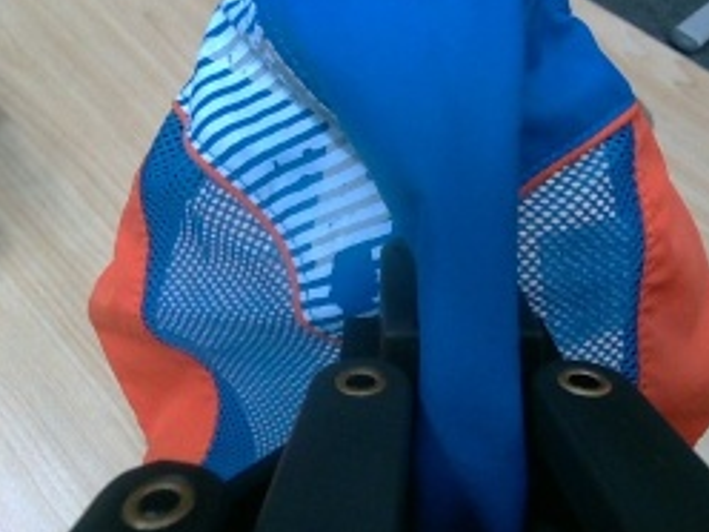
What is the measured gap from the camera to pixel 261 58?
0.396 ft

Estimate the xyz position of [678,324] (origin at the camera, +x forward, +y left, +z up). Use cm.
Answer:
(10.8, -5.8, -1.0)

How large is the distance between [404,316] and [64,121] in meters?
0.36

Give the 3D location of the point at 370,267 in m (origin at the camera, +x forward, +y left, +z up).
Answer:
(0.108, -0.003, 0.000)

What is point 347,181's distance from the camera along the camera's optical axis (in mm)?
111

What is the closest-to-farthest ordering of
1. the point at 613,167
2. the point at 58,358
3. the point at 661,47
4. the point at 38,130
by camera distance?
the point at 613,167 → the point at 58,358 → the point at 38,130 → the point at 661,47

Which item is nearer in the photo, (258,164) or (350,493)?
(350,493)

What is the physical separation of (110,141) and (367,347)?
1.098ft

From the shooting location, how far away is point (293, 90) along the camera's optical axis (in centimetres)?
11.6

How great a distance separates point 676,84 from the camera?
40.7 cm

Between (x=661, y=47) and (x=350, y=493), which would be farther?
(x=661, y=47)

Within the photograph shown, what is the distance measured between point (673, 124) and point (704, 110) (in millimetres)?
28

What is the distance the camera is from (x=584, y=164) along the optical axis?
10.4cm

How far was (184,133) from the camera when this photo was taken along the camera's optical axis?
0.12 meters

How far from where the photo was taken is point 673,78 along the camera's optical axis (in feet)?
1.34

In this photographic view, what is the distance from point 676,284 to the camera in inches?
4.14

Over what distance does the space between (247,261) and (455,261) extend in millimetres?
50

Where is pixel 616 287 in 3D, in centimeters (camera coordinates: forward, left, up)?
(10.2, -4.4, -0.4)

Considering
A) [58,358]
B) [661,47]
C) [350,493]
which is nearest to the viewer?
[350,493]

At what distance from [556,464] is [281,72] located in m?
0.09

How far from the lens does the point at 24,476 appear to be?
0.28 m

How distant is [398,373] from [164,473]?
0.093 ft

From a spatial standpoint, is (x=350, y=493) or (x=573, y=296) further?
(x=573, y=296)
